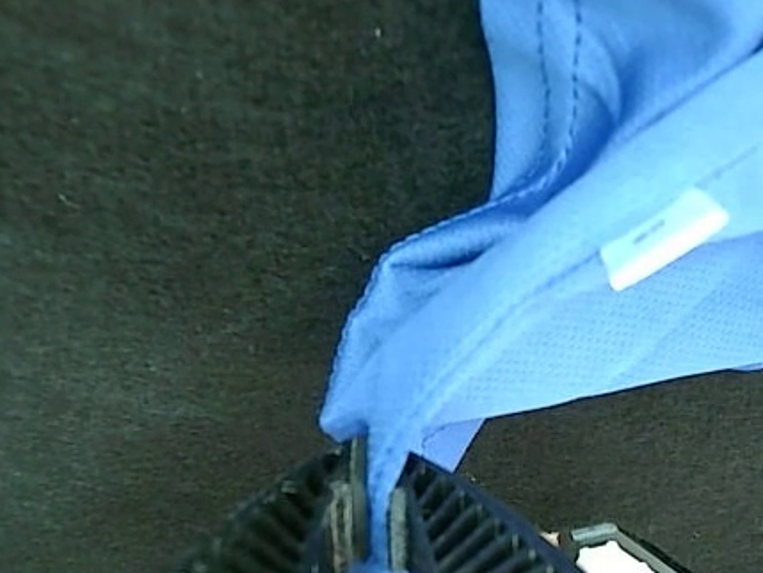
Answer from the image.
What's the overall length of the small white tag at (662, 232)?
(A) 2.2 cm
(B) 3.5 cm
(A)
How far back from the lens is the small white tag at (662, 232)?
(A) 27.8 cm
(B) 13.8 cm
(B)
